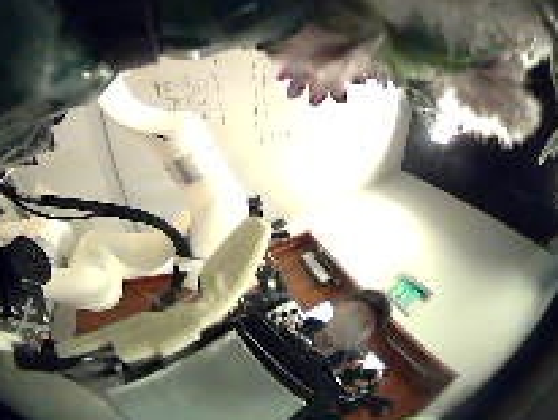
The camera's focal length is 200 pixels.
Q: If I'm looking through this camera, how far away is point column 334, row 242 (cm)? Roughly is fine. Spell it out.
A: One hundred seventy-three centimetres.
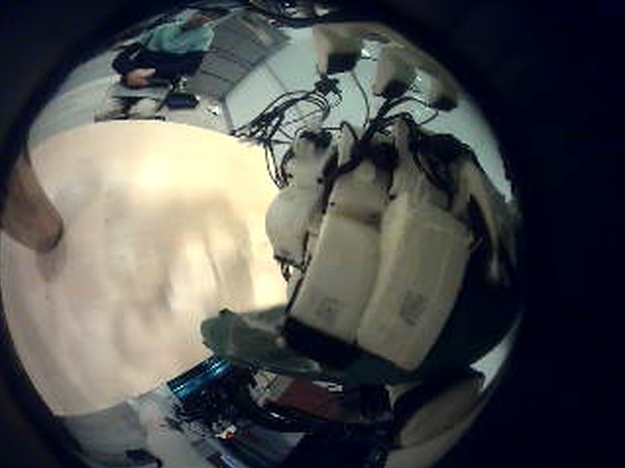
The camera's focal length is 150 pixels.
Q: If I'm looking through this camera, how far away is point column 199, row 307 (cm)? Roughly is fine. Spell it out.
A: Twenty-six centimetres.
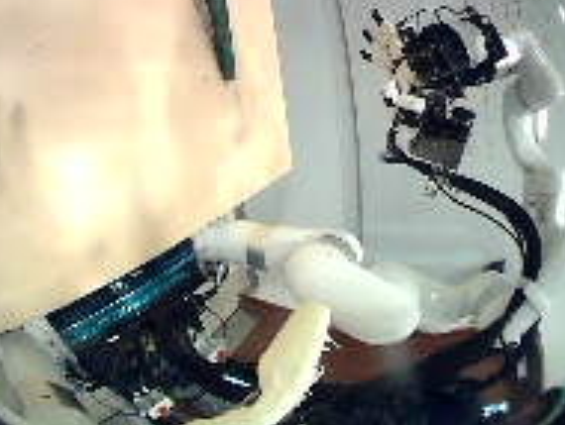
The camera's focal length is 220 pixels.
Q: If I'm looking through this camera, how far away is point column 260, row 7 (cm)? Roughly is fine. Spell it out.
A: Forty-seven centimetres.
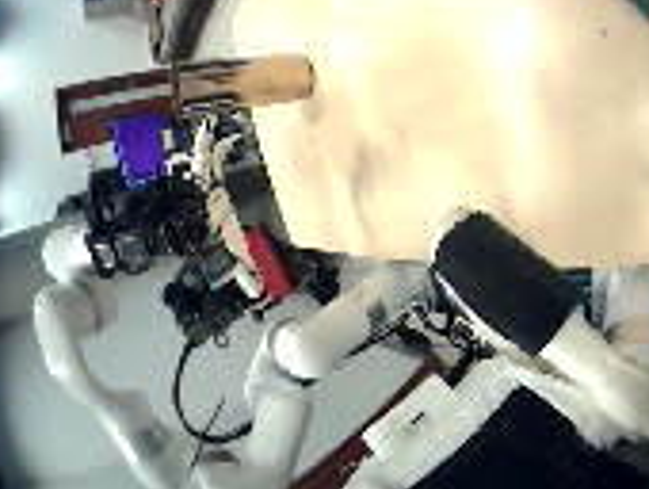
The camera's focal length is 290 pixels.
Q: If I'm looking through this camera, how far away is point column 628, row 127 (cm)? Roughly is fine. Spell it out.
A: Eighteen centimetres.
